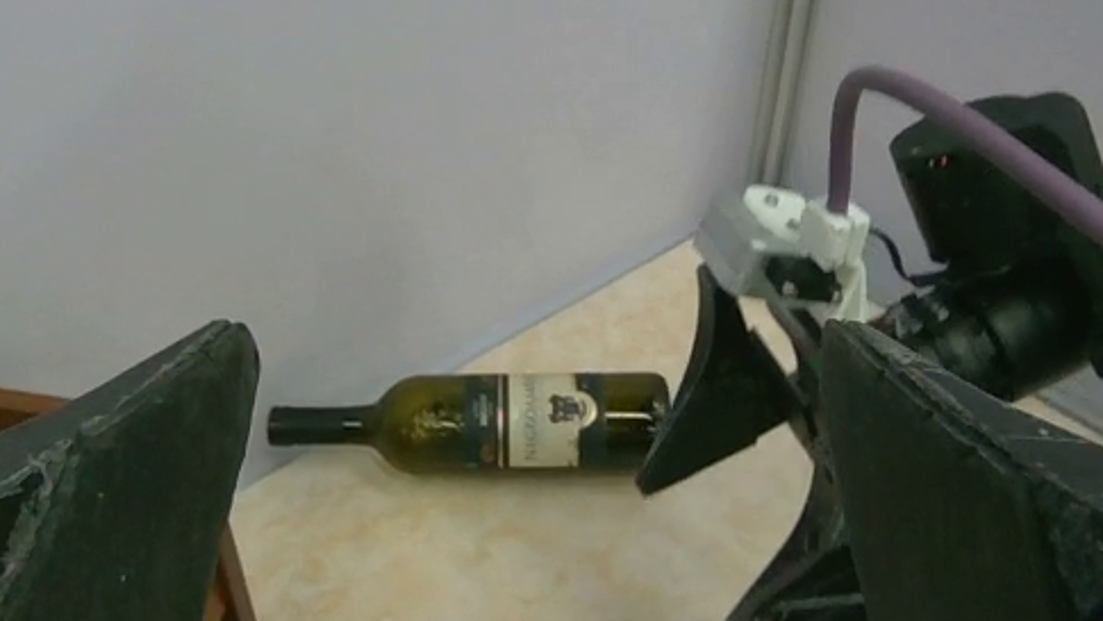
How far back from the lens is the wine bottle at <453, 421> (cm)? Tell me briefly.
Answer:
I'd say 70.4 cm.
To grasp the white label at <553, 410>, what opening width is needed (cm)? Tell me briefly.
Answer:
Maybe 6.1 cm.
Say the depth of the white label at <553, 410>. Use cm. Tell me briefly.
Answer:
70.0 cm, roughly.
